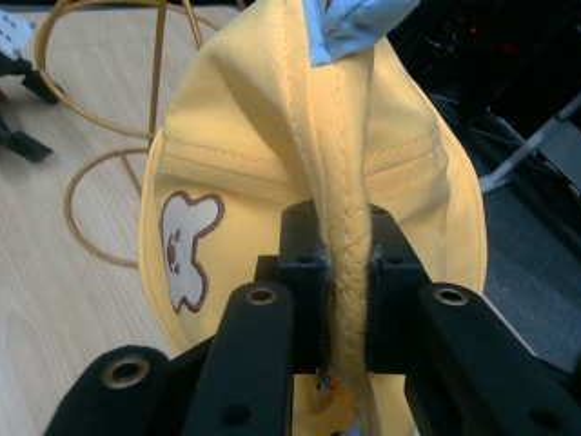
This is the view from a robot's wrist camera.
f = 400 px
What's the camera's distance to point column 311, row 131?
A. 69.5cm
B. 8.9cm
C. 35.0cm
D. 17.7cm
B
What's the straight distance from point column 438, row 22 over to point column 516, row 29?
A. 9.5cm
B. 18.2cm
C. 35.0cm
C
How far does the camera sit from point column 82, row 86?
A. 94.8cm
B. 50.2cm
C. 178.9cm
B
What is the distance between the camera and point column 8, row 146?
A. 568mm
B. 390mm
B
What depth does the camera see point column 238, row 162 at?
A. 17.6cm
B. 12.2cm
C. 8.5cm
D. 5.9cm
B
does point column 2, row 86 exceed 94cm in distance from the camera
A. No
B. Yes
A
